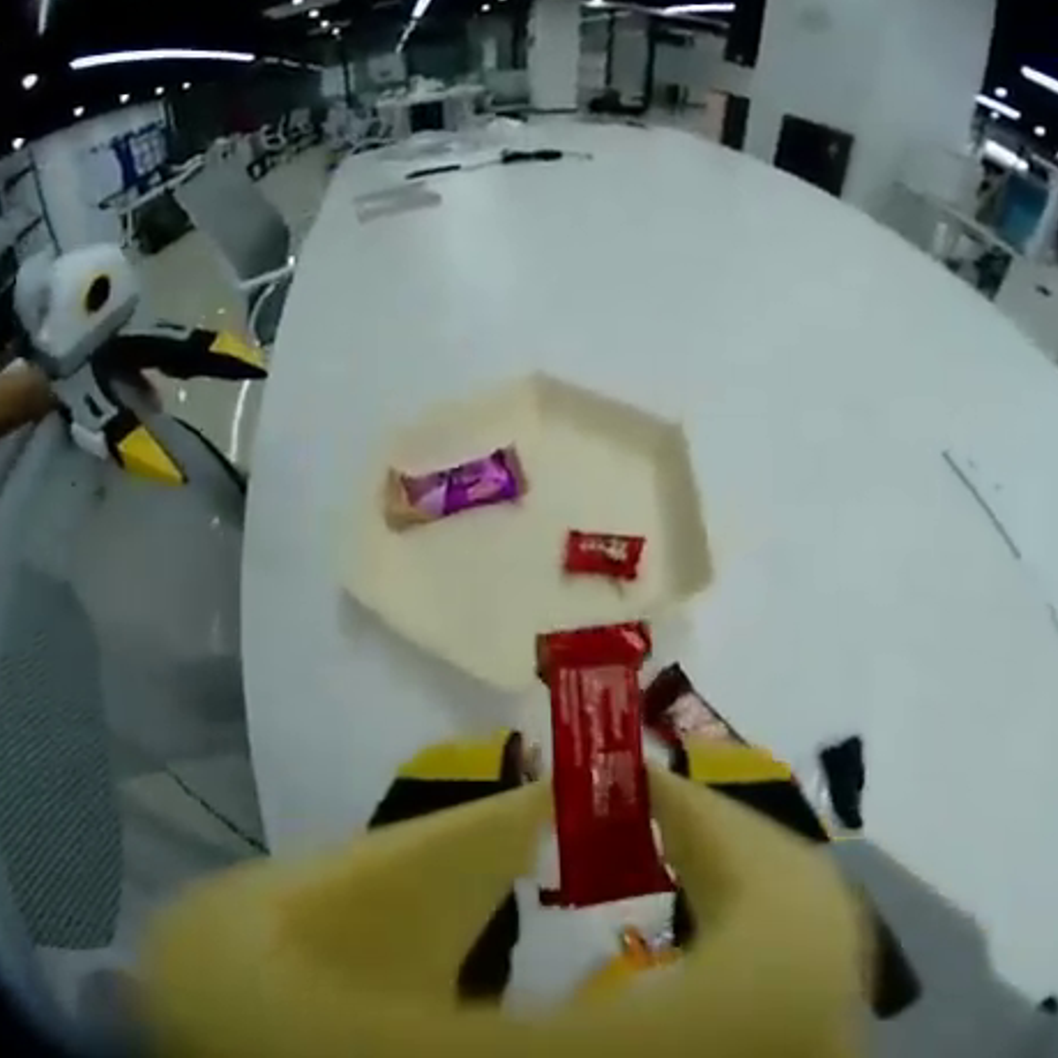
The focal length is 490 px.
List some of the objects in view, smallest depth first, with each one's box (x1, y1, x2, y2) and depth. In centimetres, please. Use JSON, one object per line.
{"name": "dark red snack packet", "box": [537, 622, 652, 682], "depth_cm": 12.8}
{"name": "dark red snack packet", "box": [643, 664, 747, 747], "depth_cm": 22.1}
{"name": "beige hexagonal tray", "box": [343, 373, 712, 689], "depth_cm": 26.3}
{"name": "dark red snack packet", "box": [562, 530, 645, 581], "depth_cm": 26.6}
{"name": "purple snack bar", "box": [385, 447, 528, 530], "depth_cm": 28.6}
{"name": "gray mesh chair", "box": [175, 157, 293, 346], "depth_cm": 96.5}

